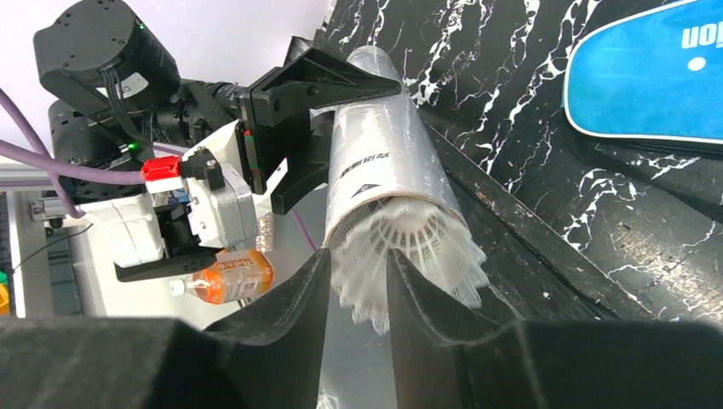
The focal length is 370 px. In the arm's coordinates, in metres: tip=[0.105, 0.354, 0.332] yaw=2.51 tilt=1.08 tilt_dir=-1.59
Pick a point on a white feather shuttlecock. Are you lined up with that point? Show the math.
White feather shuttlecock: at (407, 225)
Spot straight below the gripper: (417, 247)
Gap right in the picture: about -0.002 m
Gap up in the picture: about 0.011 m
Picture right, in the arm's axes = (cos(yaw), sin(yaw)) = (cos(2.51), sin(2.51)) = (-0.807, 0.590)
Picture up, in the arm's axes = (-sin(yaw), cos(yaw)) = (-0.590, -0.807)
Move = gap right * picture right + gap up * picture up = -0.002 * (-0.807, 0.590) + 0.011 * (-0.590, -0.807) = (-0.005, -0.010) m
Target = tip + move = (0.105, 0.354) + (-0.005, -0.010) = (0.100, 0.344) m
Length of the move = sqrt((-0.005)^2 + (-0.010)^2) = 0.011 m
Lined up (within 0.02 m)? 0.011 < 0.02, so yes
